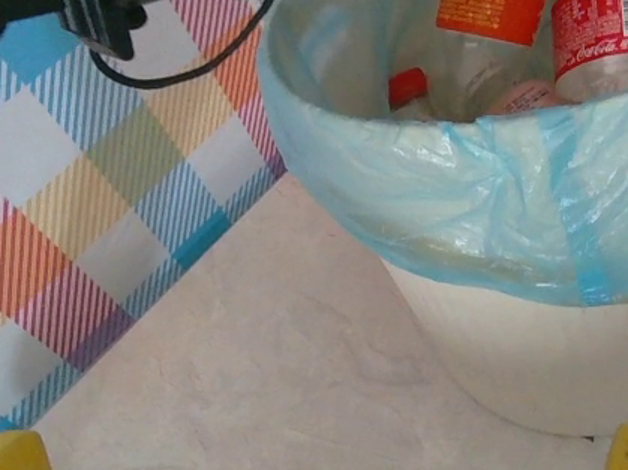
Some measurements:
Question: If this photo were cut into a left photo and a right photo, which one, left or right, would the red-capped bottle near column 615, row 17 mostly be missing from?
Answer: left

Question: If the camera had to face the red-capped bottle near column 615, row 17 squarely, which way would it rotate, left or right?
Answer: right

